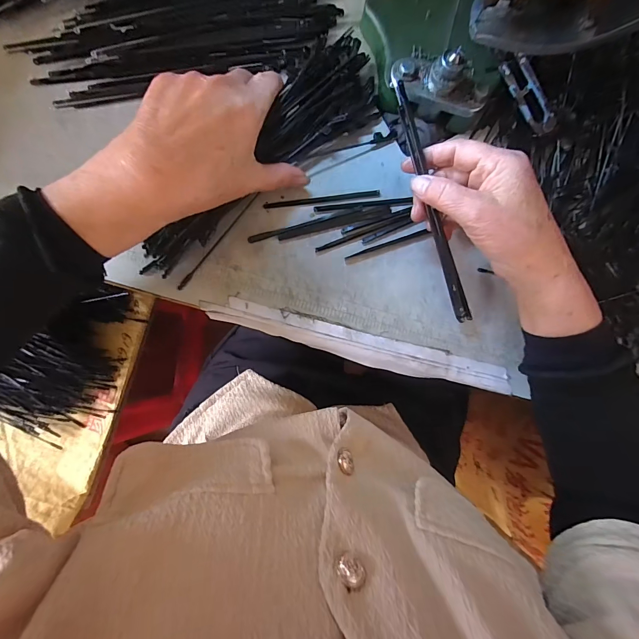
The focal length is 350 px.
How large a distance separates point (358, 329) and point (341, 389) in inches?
6.57

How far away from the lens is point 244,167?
0.243 m

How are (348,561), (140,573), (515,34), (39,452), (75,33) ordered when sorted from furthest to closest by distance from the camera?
1. (39,452)
2. (75,33)
3. (515,34)
4. (348,561)
5. (140,573)

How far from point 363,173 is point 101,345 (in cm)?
42.4

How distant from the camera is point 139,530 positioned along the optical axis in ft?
0.573

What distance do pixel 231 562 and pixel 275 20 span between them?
1.296 feet

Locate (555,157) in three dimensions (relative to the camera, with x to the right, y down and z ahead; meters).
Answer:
(0.210, -0.145, 0.314)

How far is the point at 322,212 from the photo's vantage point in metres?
0.300

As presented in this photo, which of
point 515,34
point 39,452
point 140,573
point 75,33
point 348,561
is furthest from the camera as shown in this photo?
point 39,452

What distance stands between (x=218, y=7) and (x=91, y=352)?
0.435 meters

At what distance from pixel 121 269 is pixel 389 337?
22.5 centimetres

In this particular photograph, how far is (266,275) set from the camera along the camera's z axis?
29.7cm

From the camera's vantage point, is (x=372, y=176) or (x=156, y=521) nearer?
(x=156, y=521)

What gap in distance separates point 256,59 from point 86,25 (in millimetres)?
134

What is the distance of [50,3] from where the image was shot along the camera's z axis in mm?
291

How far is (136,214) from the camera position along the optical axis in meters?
0.217

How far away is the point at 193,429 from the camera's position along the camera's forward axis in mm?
378

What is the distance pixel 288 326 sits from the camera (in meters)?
0.291

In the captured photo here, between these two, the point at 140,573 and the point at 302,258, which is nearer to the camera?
the point at 140,573

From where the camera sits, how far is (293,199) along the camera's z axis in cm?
30.2

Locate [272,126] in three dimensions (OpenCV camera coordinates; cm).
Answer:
(-3.9, -16.0, 29.2)

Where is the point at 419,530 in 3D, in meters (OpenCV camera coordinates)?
(0.059, 0.125, 0.209)

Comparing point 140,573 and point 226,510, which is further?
point 226,510
